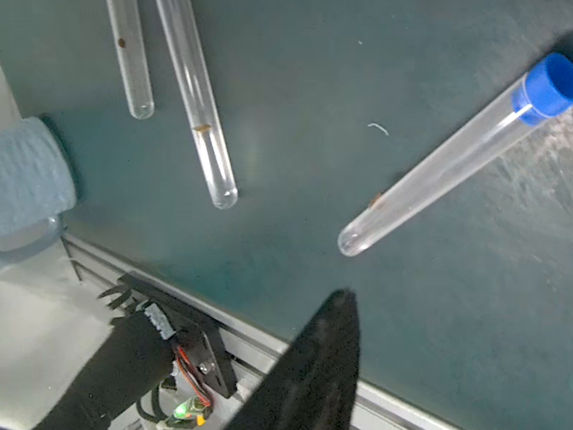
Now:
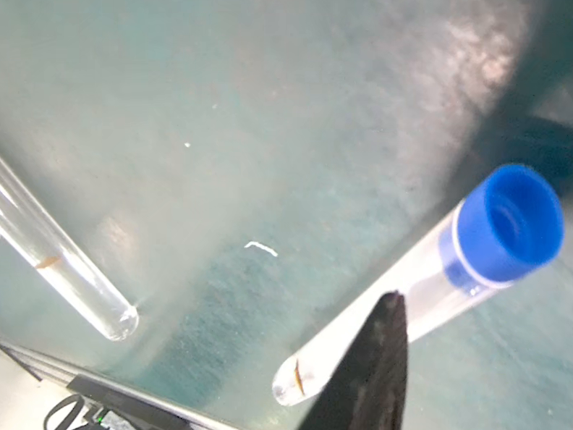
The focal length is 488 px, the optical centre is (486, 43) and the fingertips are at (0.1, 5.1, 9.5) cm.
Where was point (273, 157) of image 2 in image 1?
[416, 57]
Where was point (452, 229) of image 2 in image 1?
[522, 88]
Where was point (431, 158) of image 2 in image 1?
[522, 62]
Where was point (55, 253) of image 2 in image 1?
[207, 123]
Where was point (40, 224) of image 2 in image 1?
[204, 100]
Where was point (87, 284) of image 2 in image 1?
[216, 157]
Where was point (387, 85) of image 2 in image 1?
[510, 12]
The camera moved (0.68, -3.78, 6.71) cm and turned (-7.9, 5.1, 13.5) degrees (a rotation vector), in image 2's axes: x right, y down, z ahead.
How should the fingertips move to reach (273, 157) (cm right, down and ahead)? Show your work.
In image 1: (416, 57)
Lens distortion: small
With the camera's turn undone = (416, 57) rotated by (7.9, -5.1, -13.5) degrees = (368, 11)
Parallax in y = 11 - 157 = -146 px
Pixels from centre = 11 - 43 = -32 px
Depth = (focal length · move down - pixels from centre · move ahead) / parallax = (488 · (-3.78) - (-32) · 6.71) / (-146) = (-1844.64 - (-214.72)) / (-146) = -1629.92 / (-146) = 11.2 cm
Right of the camera ≈ -4.9 cm
Down from the camera ≈ 2.4 cm
From the fingertips = (right, down, depth) - fingertips = (-4.9, 2.4, 11.2) - (0.1, 5.1, 9.5) = (-5.0, -2.7, 1.7) cm
If I closed now, would that point be between the fingertips? no
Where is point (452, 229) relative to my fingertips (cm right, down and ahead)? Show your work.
In image 1: (522, 88)
Lens distortion: small
With the camera's turn undone = (522, 88) rotated by (7.9, -5.1, -13.5) degrees = (480, 17)
Parallax in y = 17 - 229 = -212 px
Pixels from centre = 17 - 43 = -26 px
Depth = (focal length · move down - pixels from centre · move ahead) / parallax = (488 · (-3.78) - (-26) · 6.71) / (-212) = (-1844.64 - (-174.46)) / (-212) = -1670.18 / (-212) = 7.9 cm
Right of the camera ≈ -0.6 cm
Down from the camera ≈ 2.8 cm
From the fingertips = (right, down, depth) - fingertips = (-0.6, 2.8, 7.9) - (0.1, 5.1, 9.5) = (-0.7, -2.3, -1.6) cm
If I closed now, would that point be between the fingertips? no
